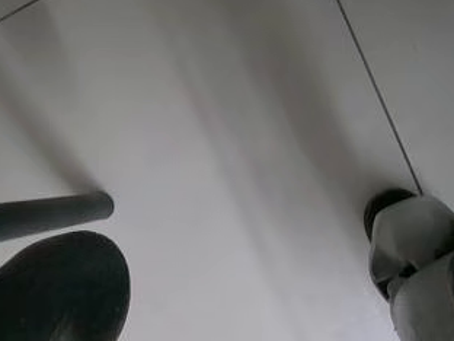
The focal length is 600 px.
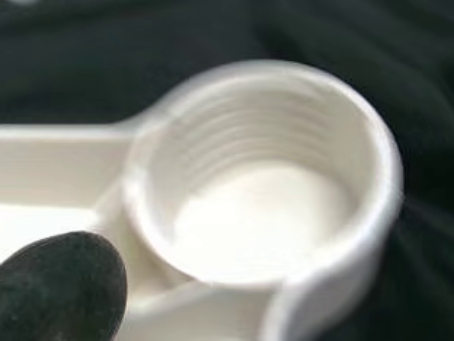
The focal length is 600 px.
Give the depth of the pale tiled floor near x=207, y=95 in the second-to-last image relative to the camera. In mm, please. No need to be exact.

618 millimeters

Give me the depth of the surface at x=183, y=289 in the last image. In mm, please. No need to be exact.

124 millimeters

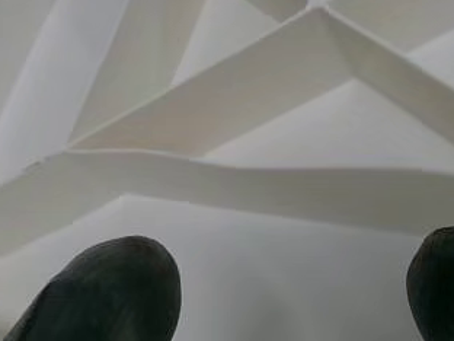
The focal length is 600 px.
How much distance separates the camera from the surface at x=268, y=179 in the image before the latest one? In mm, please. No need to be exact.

156 millimeters

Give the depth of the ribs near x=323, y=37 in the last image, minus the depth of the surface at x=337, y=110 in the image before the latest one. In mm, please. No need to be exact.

26 millimeters

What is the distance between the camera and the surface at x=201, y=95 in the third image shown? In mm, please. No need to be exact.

187 millimeters

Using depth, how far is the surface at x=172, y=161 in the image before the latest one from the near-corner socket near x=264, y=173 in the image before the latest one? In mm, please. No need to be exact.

25 millimeters

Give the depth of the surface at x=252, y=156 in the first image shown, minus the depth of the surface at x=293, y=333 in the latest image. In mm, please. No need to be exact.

471 millimeters

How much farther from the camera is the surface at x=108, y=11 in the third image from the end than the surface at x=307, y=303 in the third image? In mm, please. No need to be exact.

484 millimeters

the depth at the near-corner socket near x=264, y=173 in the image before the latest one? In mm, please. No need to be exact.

157 millimeters

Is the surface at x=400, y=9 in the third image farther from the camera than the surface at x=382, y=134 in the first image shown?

nope

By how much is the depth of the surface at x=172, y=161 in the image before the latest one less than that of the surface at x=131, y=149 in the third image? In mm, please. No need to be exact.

41 millimeters

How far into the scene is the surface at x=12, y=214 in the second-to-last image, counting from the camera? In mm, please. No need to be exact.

168 millimeters

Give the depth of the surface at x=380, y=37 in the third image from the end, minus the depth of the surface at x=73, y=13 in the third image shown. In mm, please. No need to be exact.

303 millimeters

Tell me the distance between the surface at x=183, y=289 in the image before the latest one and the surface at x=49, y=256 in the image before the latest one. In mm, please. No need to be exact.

47 millimeters

